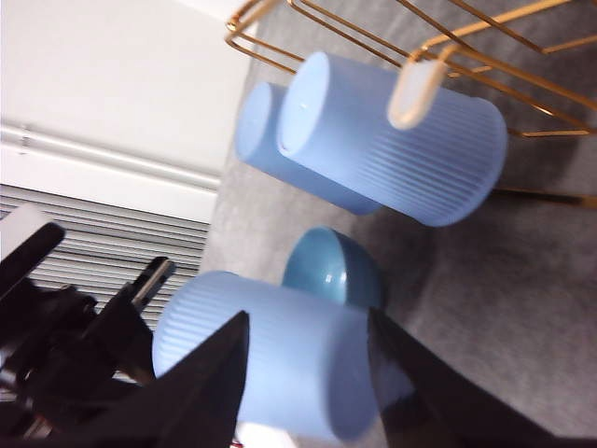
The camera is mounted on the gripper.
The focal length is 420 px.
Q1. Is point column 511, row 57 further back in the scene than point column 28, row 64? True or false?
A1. false

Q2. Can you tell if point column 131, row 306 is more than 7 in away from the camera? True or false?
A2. true

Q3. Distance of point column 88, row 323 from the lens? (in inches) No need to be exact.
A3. approximately 13 in

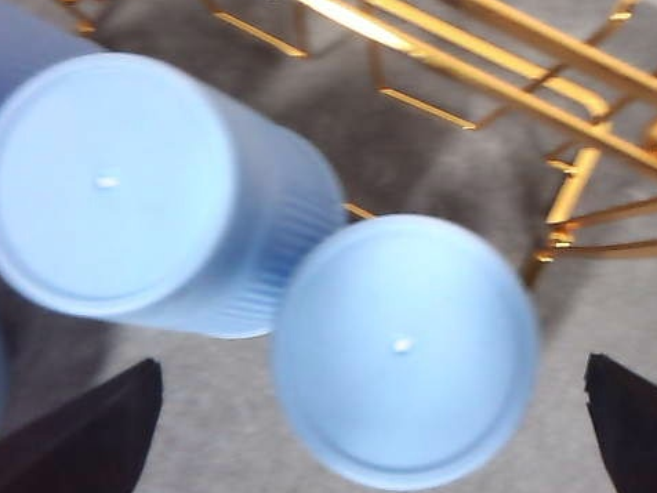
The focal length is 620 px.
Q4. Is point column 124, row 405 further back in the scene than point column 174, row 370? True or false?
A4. false

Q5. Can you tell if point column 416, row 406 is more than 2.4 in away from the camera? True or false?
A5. true

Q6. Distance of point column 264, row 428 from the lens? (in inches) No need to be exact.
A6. approximately 11 in

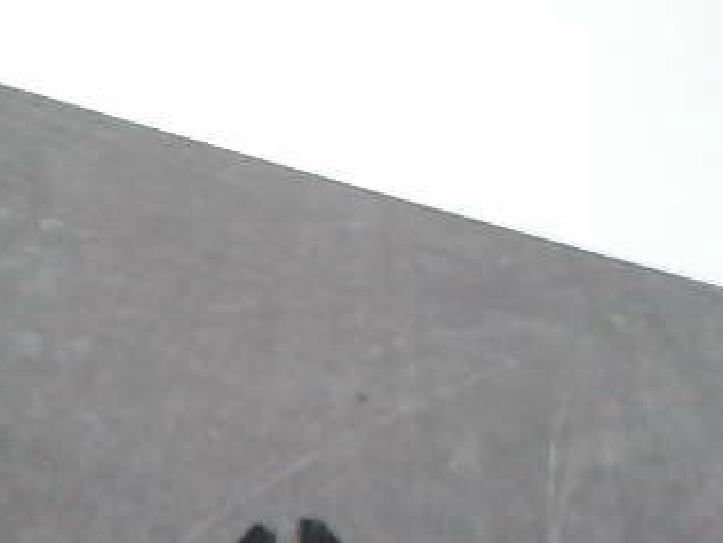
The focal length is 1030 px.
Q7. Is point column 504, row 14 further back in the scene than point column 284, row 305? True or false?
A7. true

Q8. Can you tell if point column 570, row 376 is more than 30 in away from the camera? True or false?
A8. false

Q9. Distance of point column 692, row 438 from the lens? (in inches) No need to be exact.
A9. approximately 22 in

